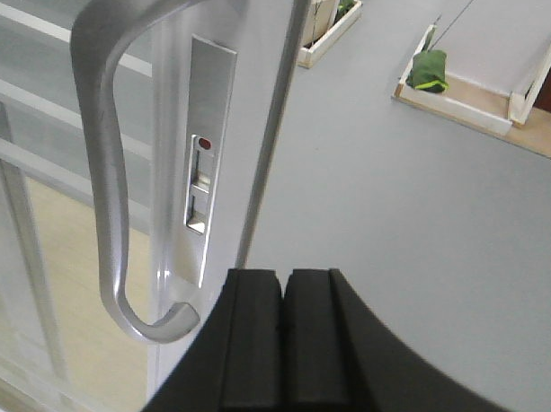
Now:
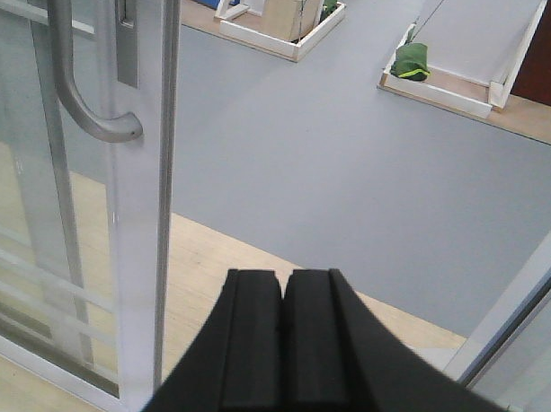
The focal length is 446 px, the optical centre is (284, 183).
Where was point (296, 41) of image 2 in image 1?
[308, 46]
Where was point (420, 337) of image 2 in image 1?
hidden
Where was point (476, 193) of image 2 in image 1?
[492, 223]
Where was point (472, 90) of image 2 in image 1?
[491, 102]
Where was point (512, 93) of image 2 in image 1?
[535, 107]
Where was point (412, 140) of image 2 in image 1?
[426, 160]
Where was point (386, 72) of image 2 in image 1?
[402, 82]
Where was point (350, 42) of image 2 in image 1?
[365, 45]
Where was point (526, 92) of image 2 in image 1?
[550, 106]
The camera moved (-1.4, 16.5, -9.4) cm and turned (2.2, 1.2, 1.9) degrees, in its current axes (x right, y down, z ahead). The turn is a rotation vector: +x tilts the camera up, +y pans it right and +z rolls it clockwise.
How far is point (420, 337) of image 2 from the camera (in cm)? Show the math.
Match in image 1: hidden, so can't triangulate
Estimated depth ≈ 127.2 cm
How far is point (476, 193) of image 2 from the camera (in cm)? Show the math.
Match in image 1: (492, 223)
Lens distortion: small
With the camera's turn undone = (492, 223) rotated by (-2.2, -1.2, -1.9) degrees = (483, 233)
Parallax in y = 233 - 193 = 40 px
Pixels from centre = 233 - 183 = 50 px
Depth = (focal length * move down - pixels from centre * move ahead) / parallax = (446 * 16.5 - 50 * (-9.4)) / 40 = (7359 - (-470)) / 40 = 7829 / 40 = 195.7 cm
